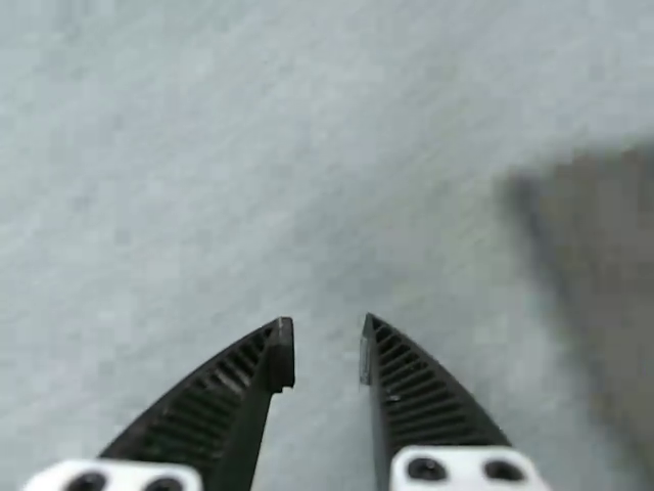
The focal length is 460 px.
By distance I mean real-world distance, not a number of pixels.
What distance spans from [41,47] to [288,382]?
0.171 m

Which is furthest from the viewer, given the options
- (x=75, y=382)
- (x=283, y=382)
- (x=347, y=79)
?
(x=347, y=79)

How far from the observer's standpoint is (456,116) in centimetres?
20.3

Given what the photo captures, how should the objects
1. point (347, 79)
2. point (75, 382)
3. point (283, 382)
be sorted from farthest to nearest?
point (347, 79) → point (75, 382) → point (283, 382)

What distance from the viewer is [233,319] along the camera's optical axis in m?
0.182

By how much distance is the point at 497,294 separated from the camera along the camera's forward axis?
0.193m

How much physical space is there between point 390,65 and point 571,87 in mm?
84

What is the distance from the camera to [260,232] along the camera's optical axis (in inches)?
7.39

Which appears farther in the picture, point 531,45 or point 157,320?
point 531,45

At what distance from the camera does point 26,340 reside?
17.4cm

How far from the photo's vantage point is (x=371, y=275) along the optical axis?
0.189 meters

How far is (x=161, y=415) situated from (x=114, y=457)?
1.2 centimetres

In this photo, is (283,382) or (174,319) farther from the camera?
(174,319)

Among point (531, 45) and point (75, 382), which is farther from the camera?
point (531, 45)

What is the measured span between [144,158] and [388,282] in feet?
0.363

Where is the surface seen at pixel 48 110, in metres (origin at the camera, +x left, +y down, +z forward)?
(0.107, -0.052, 0.187)

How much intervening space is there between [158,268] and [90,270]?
0.025m

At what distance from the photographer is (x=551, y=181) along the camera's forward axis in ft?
0.666

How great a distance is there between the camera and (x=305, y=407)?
180 mm

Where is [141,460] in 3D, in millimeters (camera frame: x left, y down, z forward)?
(29, 37, 78)

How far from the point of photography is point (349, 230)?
0.191 meters

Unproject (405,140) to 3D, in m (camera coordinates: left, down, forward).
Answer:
(-0.038, -0.043, 0.200)

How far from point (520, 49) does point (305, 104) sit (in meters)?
0.103
